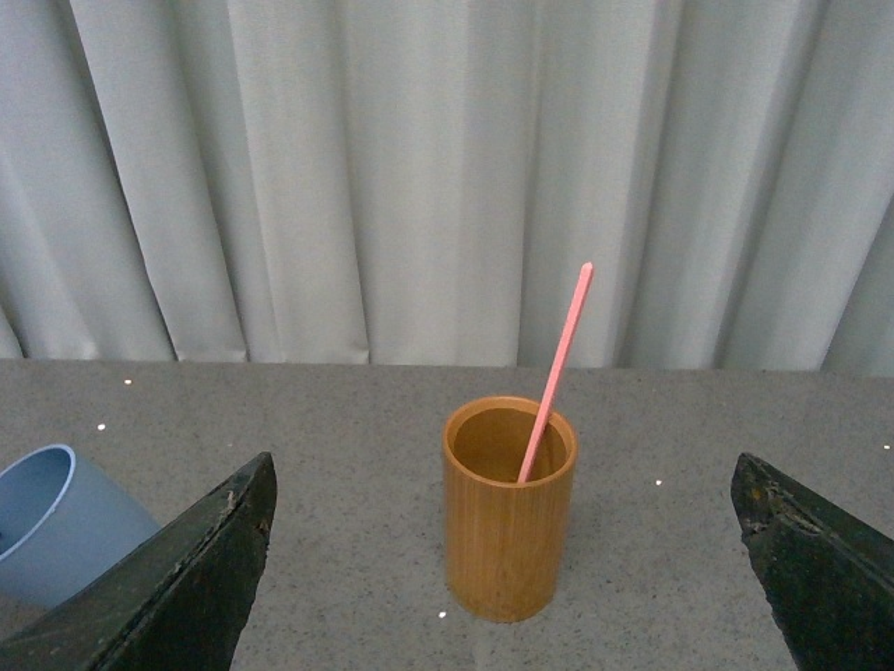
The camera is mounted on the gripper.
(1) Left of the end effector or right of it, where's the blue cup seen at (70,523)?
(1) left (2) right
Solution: 1
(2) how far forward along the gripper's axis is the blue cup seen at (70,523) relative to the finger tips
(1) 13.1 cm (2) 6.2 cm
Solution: 1
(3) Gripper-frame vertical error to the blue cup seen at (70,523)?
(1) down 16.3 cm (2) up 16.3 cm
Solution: 1
